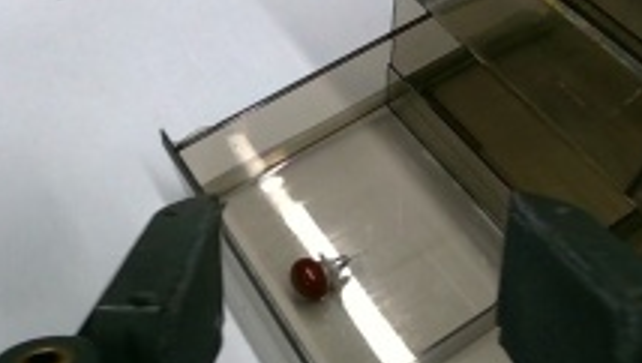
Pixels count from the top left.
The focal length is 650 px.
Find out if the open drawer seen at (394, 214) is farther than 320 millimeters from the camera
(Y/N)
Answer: N
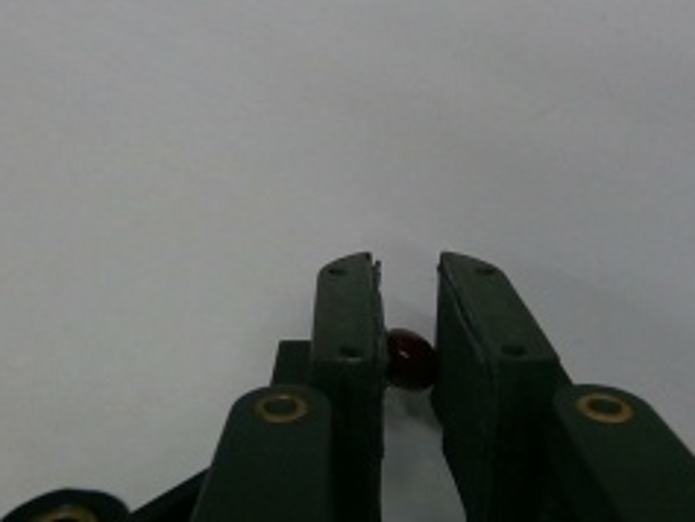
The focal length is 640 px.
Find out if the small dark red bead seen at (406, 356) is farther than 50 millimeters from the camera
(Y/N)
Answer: Y
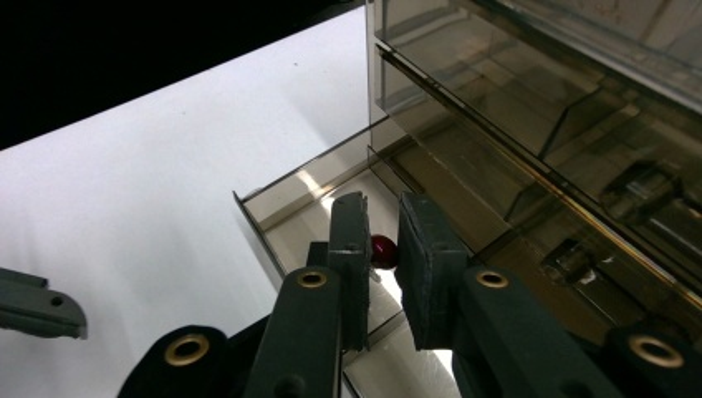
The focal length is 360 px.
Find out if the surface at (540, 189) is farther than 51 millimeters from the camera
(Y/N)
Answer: Y
